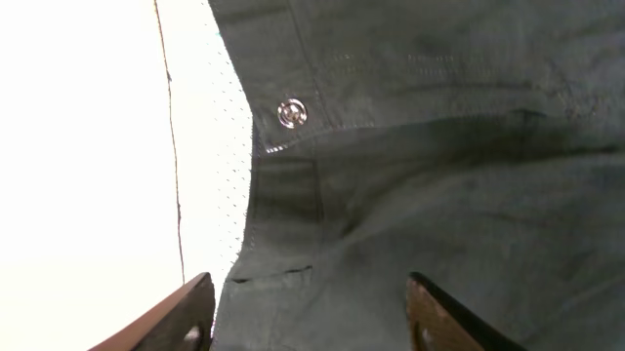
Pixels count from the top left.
(1) how far ahead along the gripper direction is the fabric at pixel <445, 175>
Measure in millimeters. Answer in JSON.
Solution: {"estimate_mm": 108}
(2) Measure the sideways offset of the fabric at pixel <445, 175> from the jaws. Measure in millimeters. Answer in JSON. Use signs: + is right.
Solution: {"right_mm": 84}
